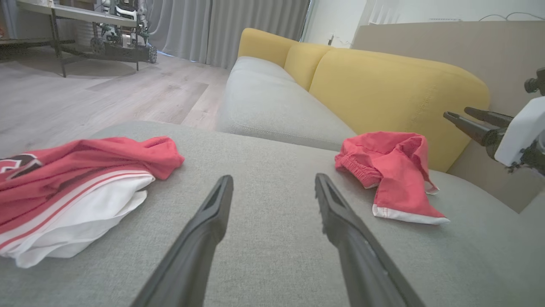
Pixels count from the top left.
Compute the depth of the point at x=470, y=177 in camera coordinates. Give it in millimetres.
Its depth is about 715 millimetres.
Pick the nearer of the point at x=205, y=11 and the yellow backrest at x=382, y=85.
Pretty sure it's the yellow backrest at x=382, y=85.
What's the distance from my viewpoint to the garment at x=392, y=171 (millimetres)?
It's roughly 343 millimetres from the lens.
